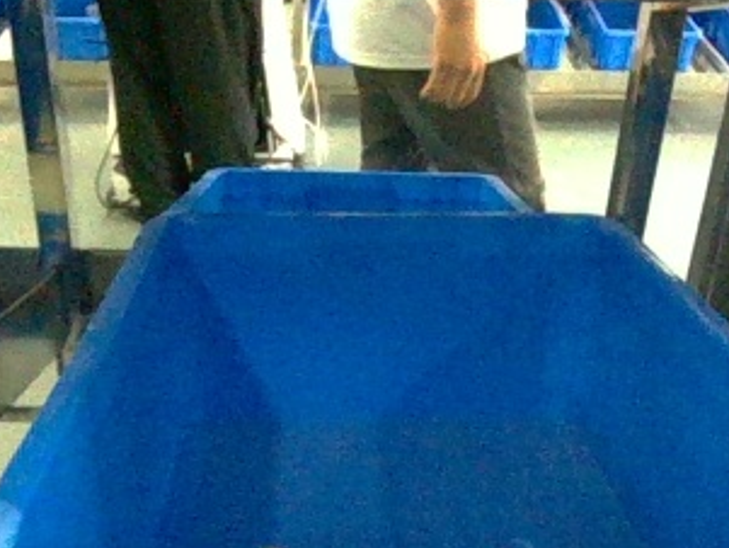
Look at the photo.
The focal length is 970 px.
What's the camera's distance to the spot at column 236, row 515? Around 614 millimetres.
What distance separates the spot at column 39, row 81 from the camera? About 1056 millimetres.
Tell me the distance from the viewpoint to the spot at column 49, row 301. The spot at column 49, row 301 sits about 1079 millimetres away.
Please report the distance between the lens and the spot at column 64, row 255. 1126 millimetres or so.
The spot at column 659, row 88 vs the spot at column 311, row 449, which is nearer the lens? Pretty sure it's the spot at column 311, row 449.
